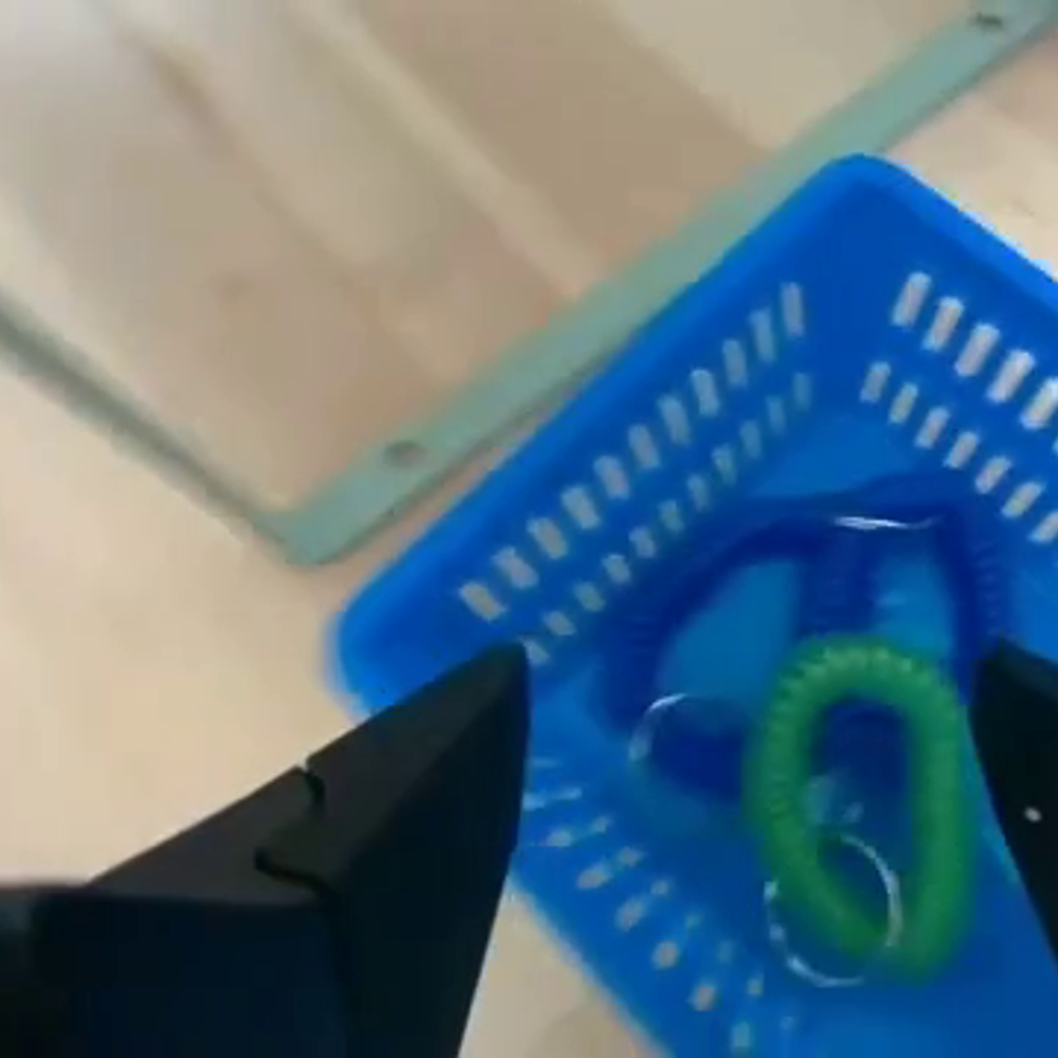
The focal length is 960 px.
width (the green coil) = 3.6 cm.
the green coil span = 5.4 cm.
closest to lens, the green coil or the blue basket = The green coil.
